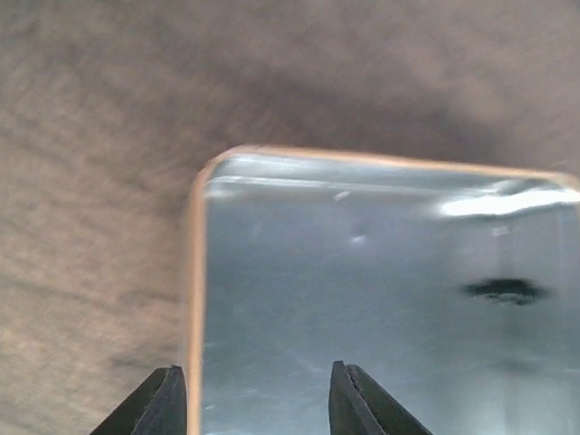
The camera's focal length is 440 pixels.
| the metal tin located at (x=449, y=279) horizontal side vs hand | Right. |
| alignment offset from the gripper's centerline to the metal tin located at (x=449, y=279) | Right 0.107 m, down 0.055 m. |
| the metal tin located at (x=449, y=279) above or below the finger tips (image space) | Above. |
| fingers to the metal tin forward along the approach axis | 0.139 m. |
